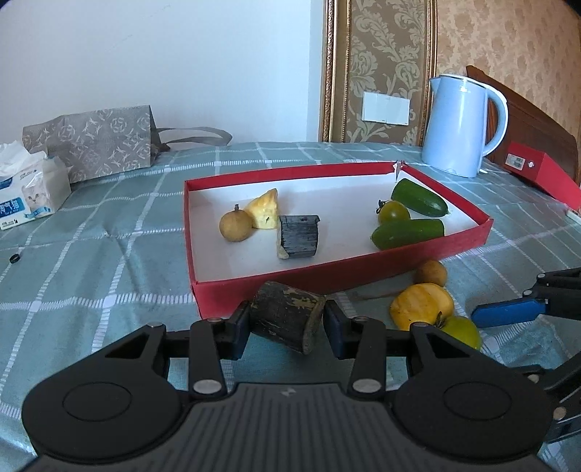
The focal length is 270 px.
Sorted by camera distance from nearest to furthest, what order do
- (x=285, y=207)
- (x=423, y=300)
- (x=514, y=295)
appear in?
(x=423, y=300) → (x=514, y=295) → (x=285, y=207)

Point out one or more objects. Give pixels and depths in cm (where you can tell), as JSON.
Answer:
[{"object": "red tray", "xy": [252, 289]}, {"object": "grey patterned bag", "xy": [94, 142], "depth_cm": 37.8}, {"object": "tissue pack", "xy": [25, 189]}, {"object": "green tomato", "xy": [394, 211], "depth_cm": 26.1}, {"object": "yellow chunk", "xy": [263, 209], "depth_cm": 26.0}, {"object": "small black ring", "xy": [15, 259]}]

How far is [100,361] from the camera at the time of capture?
6.1cm

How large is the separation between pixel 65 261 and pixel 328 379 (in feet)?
0.881

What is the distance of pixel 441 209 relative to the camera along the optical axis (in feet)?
0.971

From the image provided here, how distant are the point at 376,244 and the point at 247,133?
638 millimetres

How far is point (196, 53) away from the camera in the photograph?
1.924 ft

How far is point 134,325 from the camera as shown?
0.526ft

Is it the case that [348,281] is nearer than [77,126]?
Yes

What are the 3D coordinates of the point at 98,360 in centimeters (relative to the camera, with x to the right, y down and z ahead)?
(-5.6, 3.5, 6.1)

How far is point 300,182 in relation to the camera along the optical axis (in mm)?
351

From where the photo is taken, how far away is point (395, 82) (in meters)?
0.680

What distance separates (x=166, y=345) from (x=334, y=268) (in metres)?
0.122

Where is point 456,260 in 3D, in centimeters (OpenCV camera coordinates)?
(17.3, 1.9, 23.9)

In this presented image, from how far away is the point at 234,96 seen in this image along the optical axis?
68.1 centimetres

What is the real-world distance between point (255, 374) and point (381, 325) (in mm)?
83

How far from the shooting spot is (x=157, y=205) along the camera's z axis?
31.8 centimetres

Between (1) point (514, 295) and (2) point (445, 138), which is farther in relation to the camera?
(2) point (445, 138)
